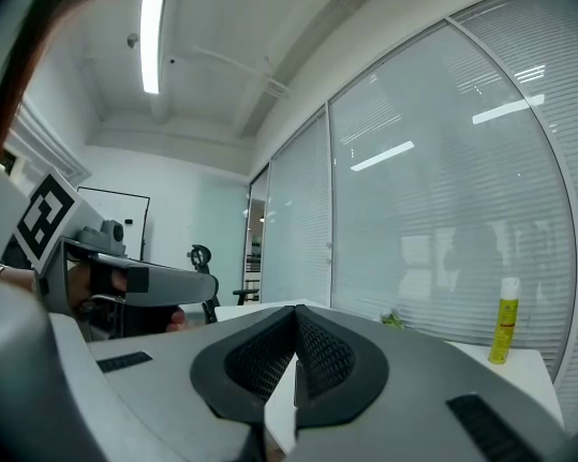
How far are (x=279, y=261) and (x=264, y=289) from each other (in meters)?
0.444

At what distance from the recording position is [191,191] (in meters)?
2.270

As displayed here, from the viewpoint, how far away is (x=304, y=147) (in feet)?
4.453

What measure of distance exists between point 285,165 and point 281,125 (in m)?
0.665

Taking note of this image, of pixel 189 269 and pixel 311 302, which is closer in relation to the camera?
pixel 311 302

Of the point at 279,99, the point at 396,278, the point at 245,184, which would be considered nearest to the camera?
the point at 396,278

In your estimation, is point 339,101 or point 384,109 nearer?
point 384,109

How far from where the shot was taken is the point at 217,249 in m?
2.379

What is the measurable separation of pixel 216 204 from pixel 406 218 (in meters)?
2.496

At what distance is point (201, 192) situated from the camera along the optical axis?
2334 millimetres

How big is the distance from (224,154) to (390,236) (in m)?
2.819

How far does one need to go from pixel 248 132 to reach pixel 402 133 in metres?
2.944

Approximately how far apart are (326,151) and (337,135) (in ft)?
0.452

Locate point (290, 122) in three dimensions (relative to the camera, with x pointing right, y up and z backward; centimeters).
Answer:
(-0.5, 122.5, -162.2)

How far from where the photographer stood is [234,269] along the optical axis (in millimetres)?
2472

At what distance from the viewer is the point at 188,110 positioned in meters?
2.149

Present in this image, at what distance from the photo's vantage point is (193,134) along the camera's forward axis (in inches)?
91.79

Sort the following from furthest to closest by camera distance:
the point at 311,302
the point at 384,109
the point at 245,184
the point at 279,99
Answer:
the point at 245,184
the point at 279,99
the point at 311,302
the point at 384,109

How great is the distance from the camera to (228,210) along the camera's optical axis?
2512 millimetres

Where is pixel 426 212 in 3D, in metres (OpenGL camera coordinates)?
(0.530, 0.067, -0.502)

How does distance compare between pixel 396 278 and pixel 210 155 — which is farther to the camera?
pixel 210 155

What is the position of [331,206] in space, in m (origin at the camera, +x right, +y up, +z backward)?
(0.264, 0.152, -0.968)

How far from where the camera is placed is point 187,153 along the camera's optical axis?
7.444ft
